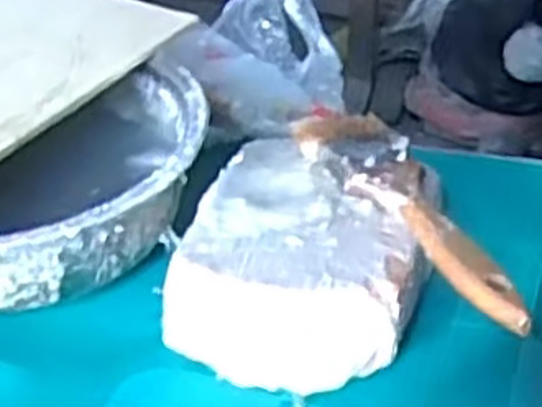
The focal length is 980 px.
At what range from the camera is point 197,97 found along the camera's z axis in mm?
564

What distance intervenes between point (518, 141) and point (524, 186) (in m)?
1.268

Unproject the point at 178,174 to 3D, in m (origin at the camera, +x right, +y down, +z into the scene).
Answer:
(-0.047, -0.015, 0.504)

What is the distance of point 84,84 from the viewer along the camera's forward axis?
1.870ft

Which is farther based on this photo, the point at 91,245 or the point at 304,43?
the point at 304,43

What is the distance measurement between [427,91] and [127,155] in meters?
1.412

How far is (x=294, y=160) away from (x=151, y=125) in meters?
0.101

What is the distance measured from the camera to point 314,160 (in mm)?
530

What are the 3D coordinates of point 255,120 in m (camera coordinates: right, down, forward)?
(-0.010, -0.055, 0.662)

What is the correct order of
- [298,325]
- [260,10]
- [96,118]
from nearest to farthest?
1. [298,325]
2. [96,118]
3. [260,10]

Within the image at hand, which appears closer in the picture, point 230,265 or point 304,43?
point 230,265

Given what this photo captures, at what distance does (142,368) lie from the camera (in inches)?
19.65

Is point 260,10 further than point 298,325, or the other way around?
point 260,10

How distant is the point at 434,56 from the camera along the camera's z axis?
1957 millimetres

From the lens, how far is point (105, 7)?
2.151ft

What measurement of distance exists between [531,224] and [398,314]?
0.530ft

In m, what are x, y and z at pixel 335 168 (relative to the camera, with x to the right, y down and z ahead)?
(0.034, -0.018, 0.511)

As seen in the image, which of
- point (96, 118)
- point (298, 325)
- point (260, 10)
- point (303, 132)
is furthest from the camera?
point (260, 10)

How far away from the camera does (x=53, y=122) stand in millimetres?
551

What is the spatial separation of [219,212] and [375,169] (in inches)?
3.26

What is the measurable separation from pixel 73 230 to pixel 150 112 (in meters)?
0.150

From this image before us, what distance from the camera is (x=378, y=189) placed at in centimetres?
49.7

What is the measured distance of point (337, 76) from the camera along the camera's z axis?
69.3 centimetres
